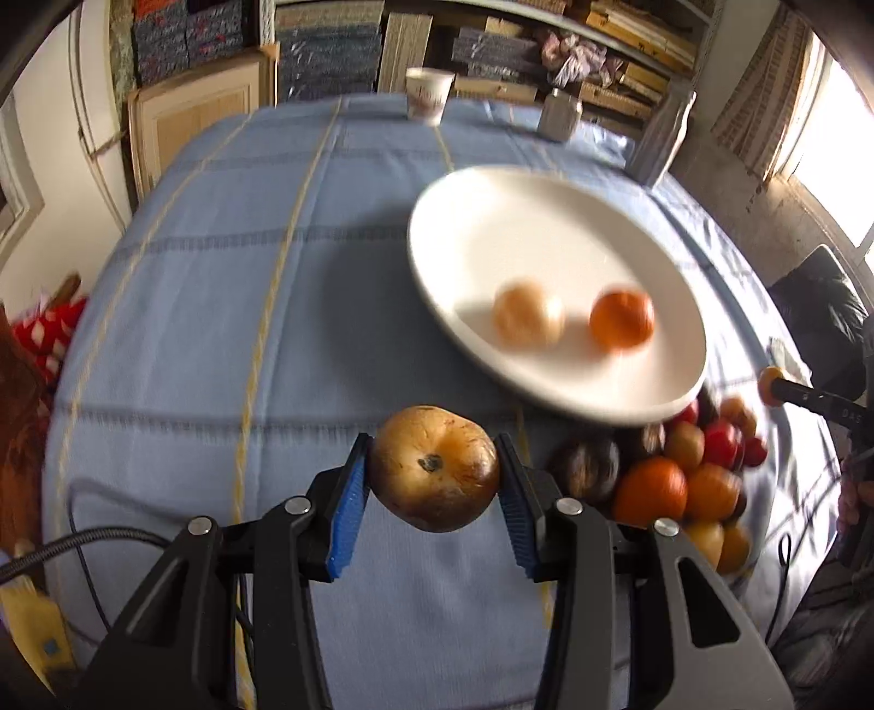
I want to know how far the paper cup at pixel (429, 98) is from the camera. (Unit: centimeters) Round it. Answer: 39 cm
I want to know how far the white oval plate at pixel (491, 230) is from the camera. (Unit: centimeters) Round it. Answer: 27 cm
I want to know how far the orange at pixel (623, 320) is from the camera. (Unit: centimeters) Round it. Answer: 19 cm
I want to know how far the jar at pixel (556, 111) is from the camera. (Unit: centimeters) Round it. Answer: 41 cm
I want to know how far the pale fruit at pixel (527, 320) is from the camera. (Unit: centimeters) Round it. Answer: 19 cm
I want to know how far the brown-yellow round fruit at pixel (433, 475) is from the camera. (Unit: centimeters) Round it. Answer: 10 cm
